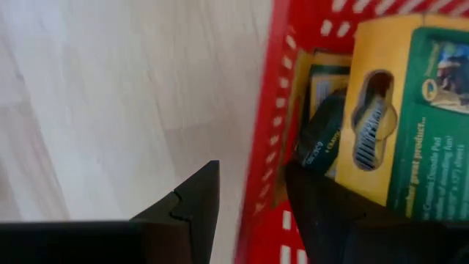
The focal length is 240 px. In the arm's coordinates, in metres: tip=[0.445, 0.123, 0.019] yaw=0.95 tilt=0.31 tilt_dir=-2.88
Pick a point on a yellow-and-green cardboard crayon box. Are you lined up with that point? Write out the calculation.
Yellow-and-green cardboard crayon box: pixel (403, 158)
Where the gripper would land: (263, 157)
Offset right in the picture ≈ 0.049 m
Offset up in the picture ≈ 0.016 m
Picture right, in the arm's axes = (cos(yaw), sin(yaw)) = (cos(0.95), sin(0.95)) = (0.582, 0.813)
Picture up, in the arm's axes = (-sin(yaw), cos(yaw)) = (-0.813, 0.582)
Move = offset right * picture right + offset up * picture up = 0.049 * (0.582, 0.813) + 0.016 * (-0.813, 0.582) = (0.016, 0.049) m
Target = tip + move = (0.445, 0.123) + (0.016, 0.049) = (0.461, 0.172) m
Distance to move = sqrt(0.016^2 + 0.049^2) = 0.052 m
Lined up (within 0.02 m)? 0.052 >= 0.02, so no
